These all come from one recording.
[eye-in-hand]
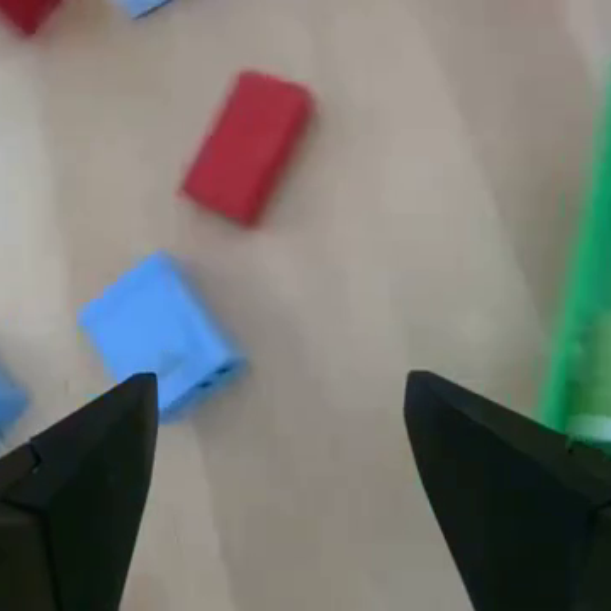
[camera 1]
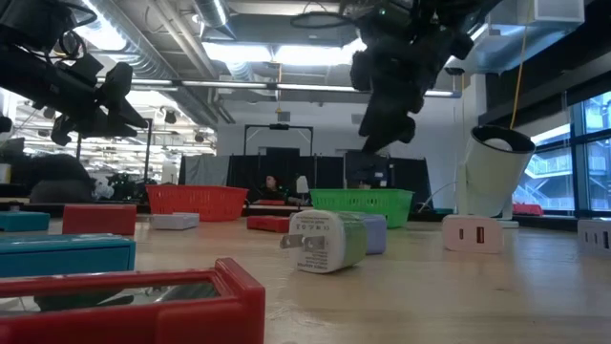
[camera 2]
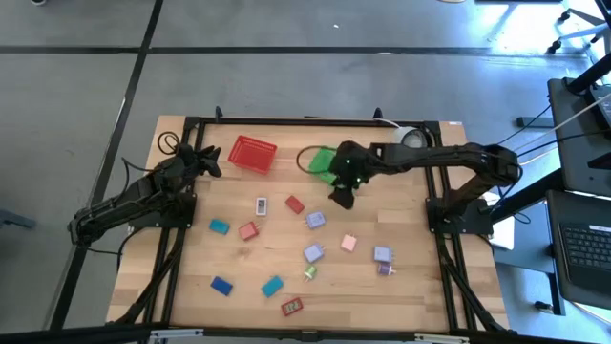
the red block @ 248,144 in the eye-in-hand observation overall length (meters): 0.065
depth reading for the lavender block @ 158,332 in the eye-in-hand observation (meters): 0.219
